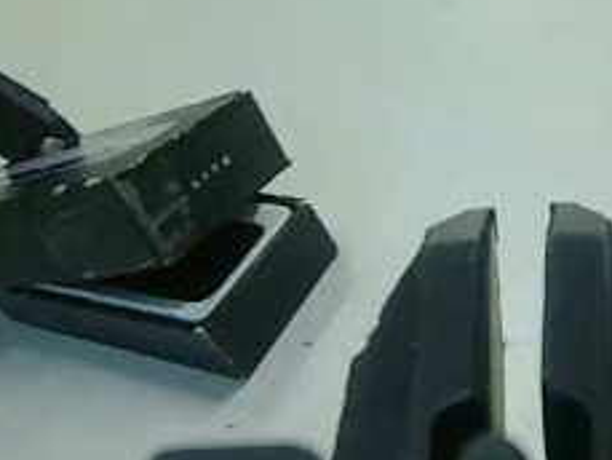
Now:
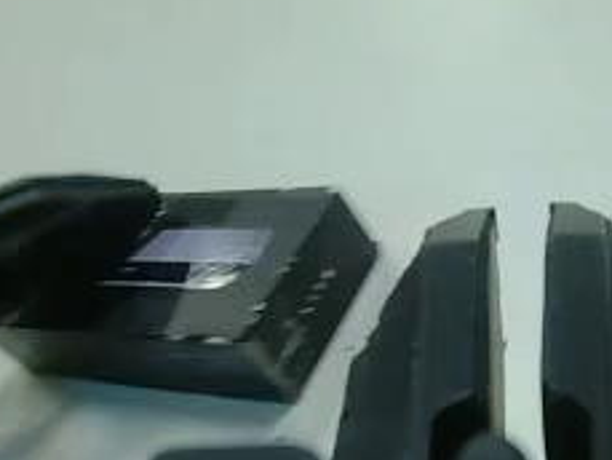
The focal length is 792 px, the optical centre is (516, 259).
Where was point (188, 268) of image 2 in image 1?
moved
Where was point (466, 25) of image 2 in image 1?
out of view
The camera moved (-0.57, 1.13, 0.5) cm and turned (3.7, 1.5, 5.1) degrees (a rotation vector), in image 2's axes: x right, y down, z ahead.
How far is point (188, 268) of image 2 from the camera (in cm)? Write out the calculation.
Same point in image 1: it moved, so can't triangulate
Depth ≈ 22.0 cm
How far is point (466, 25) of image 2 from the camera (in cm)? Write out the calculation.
Same point in image 1: out of view, so can't triangulate
Depth ≈ 31.9 cm
